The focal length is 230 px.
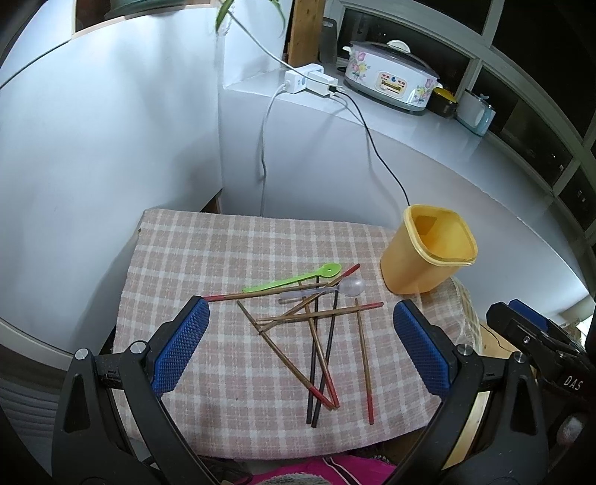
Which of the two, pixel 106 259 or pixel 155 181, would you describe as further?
pixel 155 181

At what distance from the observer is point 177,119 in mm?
359

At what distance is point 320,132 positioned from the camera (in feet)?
1.421

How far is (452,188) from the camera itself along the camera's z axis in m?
0.390

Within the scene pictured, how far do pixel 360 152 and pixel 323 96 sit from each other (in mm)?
167

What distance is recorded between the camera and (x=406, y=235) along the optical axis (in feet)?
1.074

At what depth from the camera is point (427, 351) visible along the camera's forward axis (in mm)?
70

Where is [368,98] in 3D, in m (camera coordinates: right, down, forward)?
(0.188, -0.369, 0.521)

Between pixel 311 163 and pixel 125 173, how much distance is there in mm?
385

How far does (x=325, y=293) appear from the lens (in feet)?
1.231

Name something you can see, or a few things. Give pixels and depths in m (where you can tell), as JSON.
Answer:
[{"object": "empty yellow container", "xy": [428, 250]}, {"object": "checked pink cloth", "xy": [231, 373], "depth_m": 0.272}, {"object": "power strip", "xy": [309, 80], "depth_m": 0.428}, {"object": "clear spoon", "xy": [341, 287]}, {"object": "floral rice cooker", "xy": [391, 77], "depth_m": 0.433}, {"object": "green plastic spoon", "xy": [294, 278], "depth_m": 0.378}]

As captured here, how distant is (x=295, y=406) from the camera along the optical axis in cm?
25.8

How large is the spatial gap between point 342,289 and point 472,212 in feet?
1.125

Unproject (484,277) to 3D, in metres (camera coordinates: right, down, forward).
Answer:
(0.547, 0.125, 0.504)

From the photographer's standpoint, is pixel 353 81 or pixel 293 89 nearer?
pixel 293 89

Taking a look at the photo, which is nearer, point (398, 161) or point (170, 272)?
point (170, 272)

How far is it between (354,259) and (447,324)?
0.773ft

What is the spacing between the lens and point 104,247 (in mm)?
303
